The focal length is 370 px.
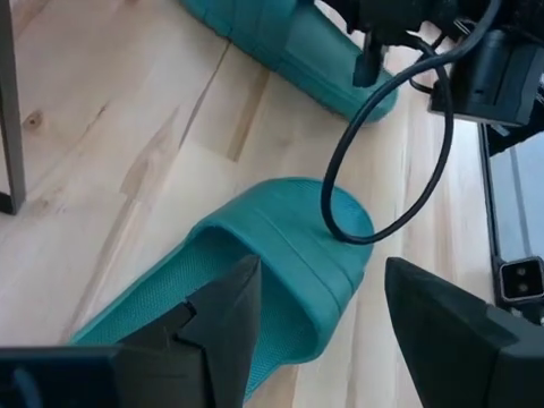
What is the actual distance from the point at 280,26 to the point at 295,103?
6.7 centimetres

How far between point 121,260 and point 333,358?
162 mm

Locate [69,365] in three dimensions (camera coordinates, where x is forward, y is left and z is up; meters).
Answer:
(0.036, 0.019, -0.015)

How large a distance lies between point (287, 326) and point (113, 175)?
142mm

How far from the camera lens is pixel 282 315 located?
20.2 cm

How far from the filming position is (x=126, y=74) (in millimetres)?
268

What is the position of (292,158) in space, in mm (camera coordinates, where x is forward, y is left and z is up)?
(317, -18, 39)

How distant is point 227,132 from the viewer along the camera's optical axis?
0.29m

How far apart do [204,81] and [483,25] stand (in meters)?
0.20

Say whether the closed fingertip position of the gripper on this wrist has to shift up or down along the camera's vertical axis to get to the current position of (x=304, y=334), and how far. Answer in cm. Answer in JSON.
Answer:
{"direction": "down", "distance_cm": 5.1}

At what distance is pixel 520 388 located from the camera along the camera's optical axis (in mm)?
50

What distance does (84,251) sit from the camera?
21.2 cm

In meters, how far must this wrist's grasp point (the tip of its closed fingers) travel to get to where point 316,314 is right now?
0.09

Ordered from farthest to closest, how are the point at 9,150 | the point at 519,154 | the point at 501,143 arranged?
the point at 519,154 > the point at 501,143 > the point at 9,150

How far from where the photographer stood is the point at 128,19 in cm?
28.6

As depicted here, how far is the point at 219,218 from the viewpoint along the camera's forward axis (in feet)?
0.66

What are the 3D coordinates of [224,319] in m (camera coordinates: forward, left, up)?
(0.069, 0.009, -0.021)

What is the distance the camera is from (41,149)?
221 millimetres

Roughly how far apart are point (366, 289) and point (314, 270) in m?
0.12

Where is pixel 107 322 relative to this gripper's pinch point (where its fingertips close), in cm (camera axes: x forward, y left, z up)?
(7.5, 9.7, -3.8)

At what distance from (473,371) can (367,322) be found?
0.24 m

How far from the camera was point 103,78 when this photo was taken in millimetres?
257

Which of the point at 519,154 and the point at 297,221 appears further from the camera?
the point at 519,154

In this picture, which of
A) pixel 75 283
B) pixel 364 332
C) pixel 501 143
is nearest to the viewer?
pixel 75 283

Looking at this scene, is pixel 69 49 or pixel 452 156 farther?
pixel 452 156

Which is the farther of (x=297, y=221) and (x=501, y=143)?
(x=501, y=143)

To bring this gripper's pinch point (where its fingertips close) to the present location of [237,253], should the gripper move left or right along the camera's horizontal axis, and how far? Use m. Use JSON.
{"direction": "left", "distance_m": 0.036}
